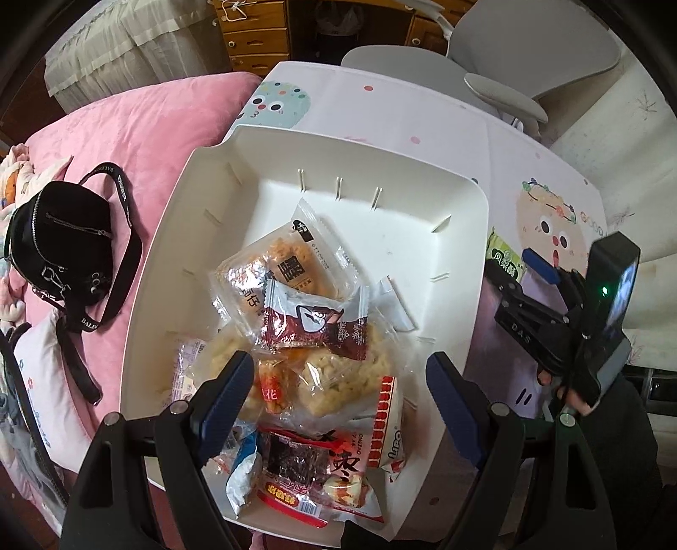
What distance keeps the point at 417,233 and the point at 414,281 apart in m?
0.052

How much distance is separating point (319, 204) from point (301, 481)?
25.9 cm

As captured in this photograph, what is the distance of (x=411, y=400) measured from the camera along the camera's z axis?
0.712ft

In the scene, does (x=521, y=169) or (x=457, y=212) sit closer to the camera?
(x=457, y=212)

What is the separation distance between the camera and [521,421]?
0.207ft

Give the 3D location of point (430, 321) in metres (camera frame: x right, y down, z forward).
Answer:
(0.088, 0.032, 0.235)

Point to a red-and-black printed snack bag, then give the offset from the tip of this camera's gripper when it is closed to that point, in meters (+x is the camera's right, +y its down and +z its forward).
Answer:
(312,478), offset (-0.019, 0.114, 0.033)

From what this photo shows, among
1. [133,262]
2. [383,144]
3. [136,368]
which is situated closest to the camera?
[136,368]

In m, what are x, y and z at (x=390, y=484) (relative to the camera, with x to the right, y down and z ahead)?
(0.047, 0.175, 0.180)

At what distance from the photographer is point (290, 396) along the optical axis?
191 mm

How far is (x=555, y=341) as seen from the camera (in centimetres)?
14.9

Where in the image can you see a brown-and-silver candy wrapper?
(317,322)

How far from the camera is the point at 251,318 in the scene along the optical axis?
0.205 m

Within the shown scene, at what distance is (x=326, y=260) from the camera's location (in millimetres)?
216

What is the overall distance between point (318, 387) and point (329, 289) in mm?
79

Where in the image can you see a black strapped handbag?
(59, 250)

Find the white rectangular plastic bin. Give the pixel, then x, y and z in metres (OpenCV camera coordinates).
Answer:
(478, 237), at (0.109, -0.039, 0.178)

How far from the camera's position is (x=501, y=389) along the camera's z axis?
0.791 feet

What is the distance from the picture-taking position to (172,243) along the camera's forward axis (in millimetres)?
188

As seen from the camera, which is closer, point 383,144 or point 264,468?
point 264,468

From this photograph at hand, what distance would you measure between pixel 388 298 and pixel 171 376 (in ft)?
0.751
